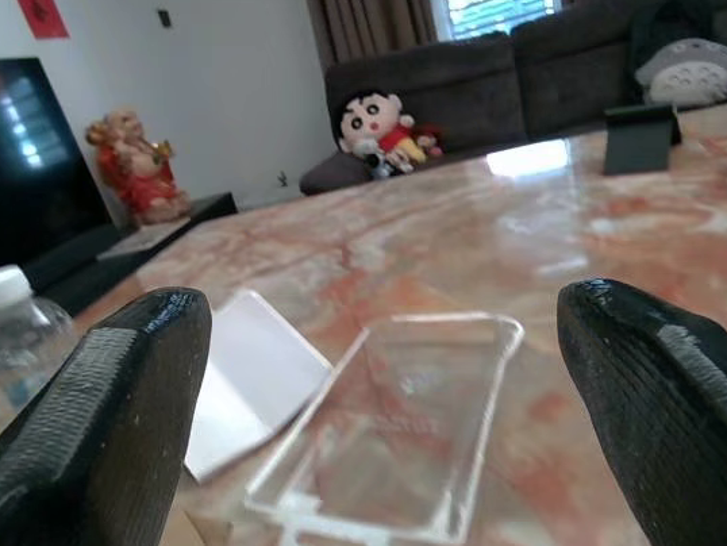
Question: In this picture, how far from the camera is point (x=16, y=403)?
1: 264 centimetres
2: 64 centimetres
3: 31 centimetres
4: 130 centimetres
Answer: 3

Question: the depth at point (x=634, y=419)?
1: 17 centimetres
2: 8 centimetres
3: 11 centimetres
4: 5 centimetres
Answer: 2

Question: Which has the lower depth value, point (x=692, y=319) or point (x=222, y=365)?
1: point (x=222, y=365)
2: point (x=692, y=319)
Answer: 2

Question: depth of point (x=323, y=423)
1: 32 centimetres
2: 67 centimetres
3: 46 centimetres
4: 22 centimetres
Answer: 1

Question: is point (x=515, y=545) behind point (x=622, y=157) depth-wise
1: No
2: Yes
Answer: 1

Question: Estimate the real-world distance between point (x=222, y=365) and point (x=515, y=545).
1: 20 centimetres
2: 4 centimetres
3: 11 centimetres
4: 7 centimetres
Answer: 1

